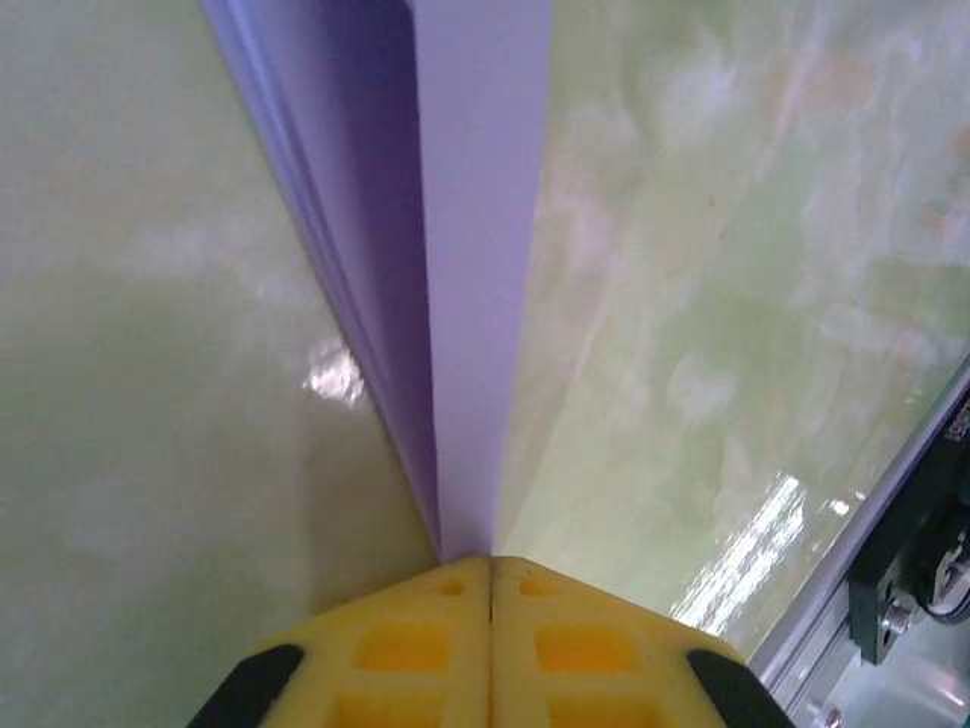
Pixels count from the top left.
### What movement along the gripper's own three axes takes its tips to the paper at x=470, y=228? Use inches.
0.1 left; 2.0 up; 0.3 forward

